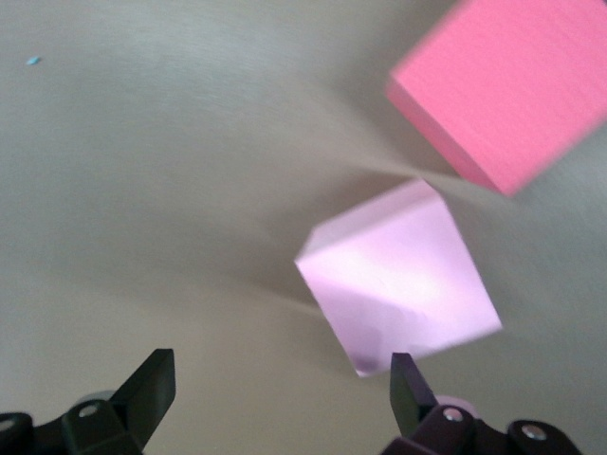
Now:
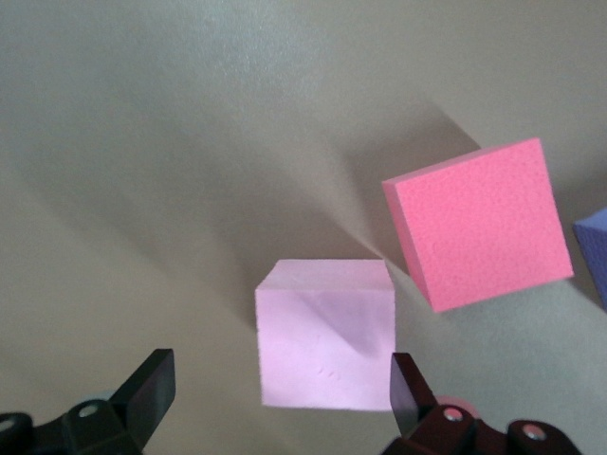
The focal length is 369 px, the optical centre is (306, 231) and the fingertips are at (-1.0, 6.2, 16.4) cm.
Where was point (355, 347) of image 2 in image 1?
[426, 277]
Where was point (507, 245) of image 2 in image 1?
[558, 77]
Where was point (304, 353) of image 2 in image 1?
[377, 306]
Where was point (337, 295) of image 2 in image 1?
[382, 232]
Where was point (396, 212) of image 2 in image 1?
[412, 110]
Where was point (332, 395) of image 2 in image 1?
[426, 338]
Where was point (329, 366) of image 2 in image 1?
[409, 309]
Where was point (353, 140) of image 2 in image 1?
[335, 68]
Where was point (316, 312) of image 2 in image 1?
[368, 259]
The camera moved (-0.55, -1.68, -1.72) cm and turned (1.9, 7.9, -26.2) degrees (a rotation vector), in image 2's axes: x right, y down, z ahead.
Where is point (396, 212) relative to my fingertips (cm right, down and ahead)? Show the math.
Match in image 1: (412, 110)
Lens distortion: small
With the camera's turn undone = (412, 110) rotated by (-1.9, -7.9, 26.2) degrees = (397, 172)
Parallax in y = 172 - 212 = -40 px
Pixels from centre = 172 - 231 = -59 px
Depth = (focal length * move down - pixels from centre * move ahead) / parallax = (369 * (-1.68) - (-59) * (-1.72)) / (-40) = (-619.92 - 101.48) / (-40) = -721.4 / (-40) = 18.0 cm
Right of the camera = (x - centre x) * depth / focal length = (396 - 306) * 18.0 / 369 = 4.4 cm
Down from the camera = (y - centre y) * depth / focal length = (212 - 231) * 18.0 / 369 = -0.9 cm
From the fingertips = (right, down, depth) - fingertips = (4.4, -0.9, 18.0) - (-1.0, 6.2, 16.4) = (5.4, -7.1, 1.6) cm
If I closed now, would that point be between the fingertips? no
